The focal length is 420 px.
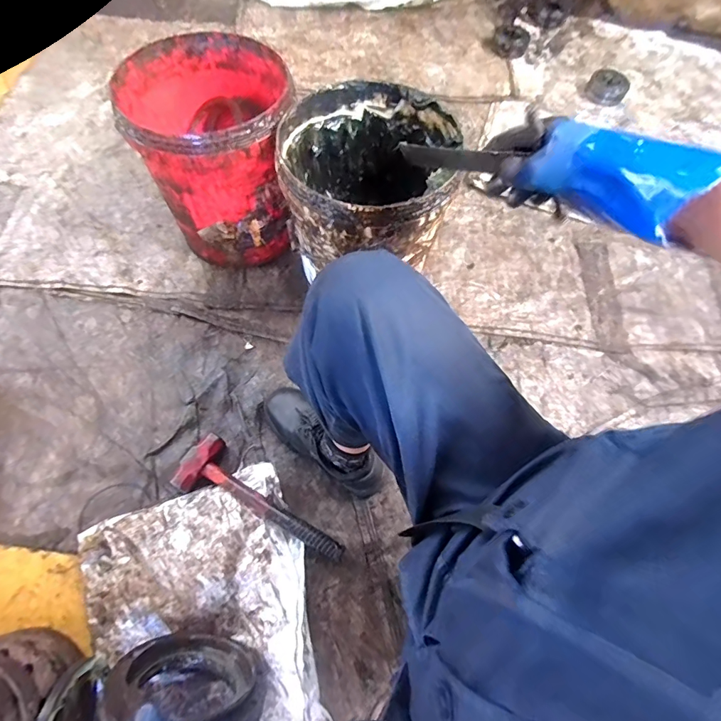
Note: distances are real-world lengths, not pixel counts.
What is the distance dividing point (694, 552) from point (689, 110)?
1.439 m

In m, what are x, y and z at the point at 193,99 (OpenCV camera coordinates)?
(-0.334, -0.521, 0.833)

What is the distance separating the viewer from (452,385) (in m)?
0.377

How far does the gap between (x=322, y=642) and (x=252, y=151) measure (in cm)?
80.3

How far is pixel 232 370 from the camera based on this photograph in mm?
826

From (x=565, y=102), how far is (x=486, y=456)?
122.4 cm

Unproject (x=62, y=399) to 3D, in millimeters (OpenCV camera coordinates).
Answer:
(-560, 74, 786)

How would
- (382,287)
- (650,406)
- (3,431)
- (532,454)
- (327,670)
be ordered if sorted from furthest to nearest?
(650,406) → (3,431) → (327,670) → (532,454) → (382,287)

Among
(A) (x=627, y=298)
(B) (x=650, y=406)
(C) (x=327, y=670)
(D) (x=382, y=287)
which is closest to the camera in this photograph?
(D) (x=382, y=287)

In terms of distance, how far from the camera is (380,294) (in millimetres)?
359

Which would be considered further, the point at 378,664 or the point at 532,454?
the point at 378,664

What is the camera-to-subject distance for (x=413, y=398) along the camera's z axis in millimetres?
368

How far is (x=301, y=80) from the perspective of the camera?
118.9 cm

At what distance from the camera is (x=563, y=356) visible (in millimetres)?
874

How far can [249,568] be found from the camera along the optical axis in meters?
0.679

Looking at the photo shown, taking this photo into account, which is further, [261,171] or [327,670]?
[261,171]

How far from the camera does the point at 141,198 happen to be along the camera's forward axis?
0.998 meters

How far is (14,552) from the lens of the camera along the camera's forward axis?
2.196 feet

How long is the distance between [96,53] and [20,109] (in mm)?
308

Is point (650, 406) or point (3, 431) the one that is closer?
point (3, 431)

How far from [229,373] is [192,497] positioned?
23.6 centimetres

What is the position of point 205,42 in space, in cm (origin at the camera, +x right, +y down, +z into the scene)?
(-29.3, -60.0, 78.7)

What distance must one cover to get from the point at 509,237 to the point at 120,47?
1.263m
